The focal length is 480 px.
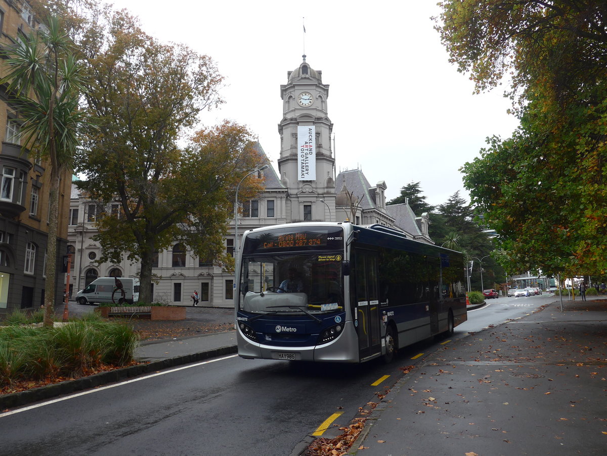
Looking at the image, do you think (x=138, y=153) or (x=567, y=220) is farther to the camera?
(x=138, y=153)

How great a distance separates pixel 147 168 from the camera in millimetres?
27062

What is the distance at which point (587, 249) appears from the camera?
48.1 ft

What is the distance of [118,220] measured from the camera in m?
28.1

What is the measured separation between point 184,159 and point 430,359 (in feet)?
65.0

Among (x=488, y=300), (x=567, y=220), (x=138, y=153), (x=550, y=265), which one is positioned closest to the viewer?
(x=567, y=220)

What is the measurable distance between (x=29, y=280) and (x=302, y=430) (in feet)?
96.0

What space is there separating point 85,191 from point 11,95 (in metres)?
7.56

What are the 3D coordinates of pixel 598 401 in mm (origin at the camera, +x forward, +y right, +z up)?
(7055, 4302, -2518)

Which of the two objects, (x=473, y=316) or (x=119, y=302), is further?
(x=119, y=302)

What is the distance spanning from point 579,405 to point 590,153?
23.0 feet

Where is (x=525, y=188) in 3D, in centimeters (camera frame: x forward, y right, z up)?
(1666, 765, 137)

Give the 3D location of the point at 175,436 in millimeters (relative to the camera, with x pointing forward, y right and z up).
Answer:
(5855, -1545, -2518)

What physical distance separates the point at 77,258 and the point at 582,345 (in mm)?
52530

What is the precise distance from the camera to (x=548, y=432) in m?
5.62

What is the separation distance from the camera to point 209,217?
1184 inches

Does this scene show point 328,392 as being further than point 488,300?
No

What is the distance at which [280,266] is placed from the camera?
993 cm

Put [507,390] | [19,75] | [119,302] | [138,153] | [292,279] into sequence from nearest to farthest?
[507,390] → [292,279] → [19,75] → [138,153] → [119,302]

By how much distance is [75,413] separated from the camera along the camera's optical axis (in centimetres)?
698

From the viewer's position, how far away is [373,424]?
5992 mm

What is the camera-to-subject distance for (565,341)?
49.4ft

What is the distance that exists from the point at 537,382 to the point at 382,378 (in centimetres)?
284
